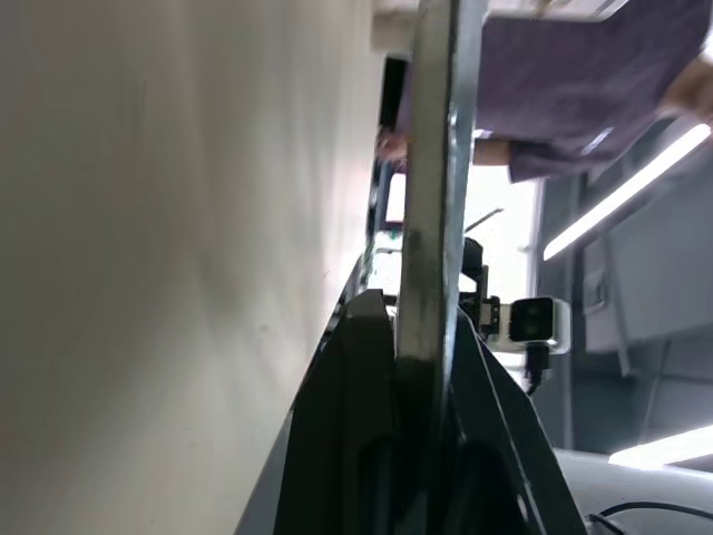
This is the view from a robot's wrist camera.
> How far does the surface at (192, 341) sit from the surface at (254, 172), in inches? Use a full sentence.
The actual distance between the surface at (254, 172) and the surface at (192, 341) is close to 2.6 in.
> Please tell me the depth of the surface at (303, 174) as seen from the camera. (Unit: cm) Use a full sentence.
The distance between the lens and the surface at (303, 174) is 22.4 cm.
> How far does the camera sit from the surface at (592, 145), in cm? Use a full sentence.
The camera sees the surface at (592, 145) at a depth of 95.0 cm.
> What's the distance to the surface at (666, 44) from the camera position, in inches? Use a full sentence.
In this image, the depth of the surface at (666, 44) is roughly 32.4 in.
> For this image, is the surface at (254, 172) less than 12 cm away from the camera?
Nope.
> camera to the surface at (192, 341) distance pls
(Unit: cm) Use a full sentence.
From the lens, the surface at (192, 341) is about 13.9 cm away.
